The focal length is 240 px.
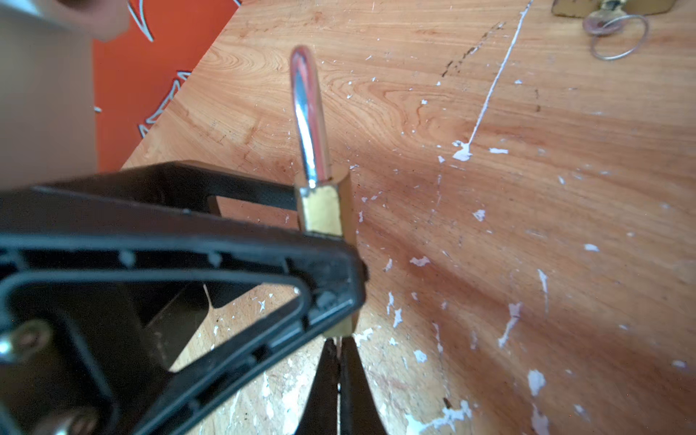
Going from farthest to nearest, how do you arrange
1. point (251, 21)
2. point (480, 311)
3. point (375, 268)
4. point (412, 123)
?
point (251, 21) > point (412, 123) > point (375, 268) > point (480, 311)

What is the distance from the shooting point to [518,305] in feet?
0.412

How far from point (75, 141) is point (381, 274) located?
0.158 m

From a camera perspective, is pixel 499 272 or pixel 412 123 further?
pixel 412 123

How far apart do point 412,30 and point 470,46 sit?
0.216ft

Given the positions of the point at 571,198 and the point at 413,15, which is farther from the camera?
the point at 413,15

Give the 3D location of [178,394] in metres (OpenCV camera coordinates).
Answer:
(-0.037, 0.040, 0.056)

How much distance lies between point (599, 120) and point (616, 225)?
0.059 m

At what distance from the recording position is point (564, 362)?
0.363 ft

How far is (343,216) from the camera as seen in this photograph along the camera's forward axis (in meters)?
0.060

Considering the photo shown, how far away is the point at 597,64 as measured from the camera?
150 mm

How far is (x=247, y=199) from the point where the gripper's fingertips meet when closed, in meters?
0.069

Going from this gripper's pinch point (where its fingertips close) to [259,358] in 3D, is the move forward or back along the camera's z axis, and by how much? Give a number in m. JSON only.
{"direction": "back", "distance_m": 0.035}

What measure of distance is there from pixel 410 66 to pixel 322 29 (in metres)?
0.165

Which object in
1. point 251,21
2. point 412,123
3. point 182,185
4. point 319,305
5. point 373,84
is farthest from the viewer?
point 251,21

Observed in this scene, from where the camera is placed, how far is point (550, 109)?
0.153 meters

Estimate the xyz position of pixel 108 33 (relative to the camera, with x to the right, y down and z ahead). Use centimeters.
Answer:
(-7.5, -5.4, 7.9)

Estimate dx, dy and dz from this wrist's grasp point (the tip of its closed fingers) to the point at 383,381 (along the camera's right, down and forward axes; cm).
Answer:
(2.7, 4.2, 4.7)

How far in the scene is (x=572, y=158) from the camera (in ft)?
0.453

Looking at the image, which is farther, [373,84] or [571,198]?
[373,84]

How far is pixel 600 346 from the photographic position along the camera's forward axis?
107mm

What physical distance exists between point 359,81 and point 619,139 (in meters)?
0.196

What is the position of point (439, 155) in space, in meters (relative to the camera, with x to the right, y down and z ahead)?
(0.072, -0.037, 0.177)

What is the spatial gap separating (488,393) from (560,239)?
0.268 ft

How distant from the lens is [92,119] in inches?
3.56

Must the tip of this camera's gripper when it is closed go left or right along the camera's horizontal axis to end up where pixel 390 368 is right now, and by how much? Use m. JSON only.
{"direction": "right", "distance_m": 0.030}

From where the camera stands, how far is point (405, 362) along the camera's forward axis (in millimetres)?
139
